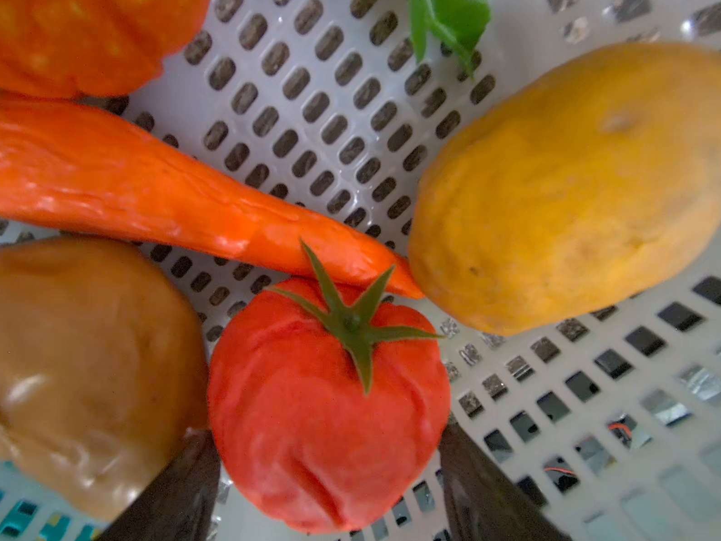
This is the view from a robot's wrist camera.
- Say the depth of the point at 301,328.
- 7.9 cm
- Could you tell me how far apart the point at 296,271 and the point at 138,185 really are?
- 5.2 cm
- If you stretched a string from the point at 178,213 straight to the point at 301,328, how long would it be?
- 4.7 cm
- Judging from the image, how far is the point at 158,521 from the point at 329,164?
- 10.6 cm
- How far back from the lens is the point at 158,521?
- 5.7 cm
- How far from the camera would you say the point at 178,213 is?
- 8.2 cm
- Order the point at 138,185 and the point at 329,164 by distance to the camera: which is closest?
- The point at 138,185
